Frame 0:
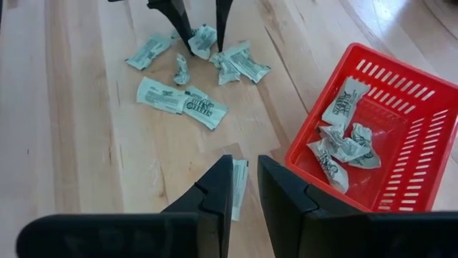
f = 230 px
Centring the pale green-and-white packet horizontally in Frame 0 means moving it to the right.
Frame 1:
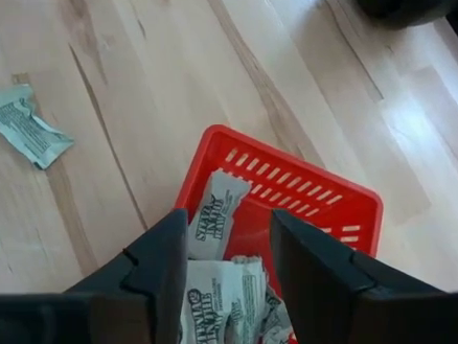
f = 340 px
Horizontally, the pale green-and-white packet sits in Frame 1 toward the left.
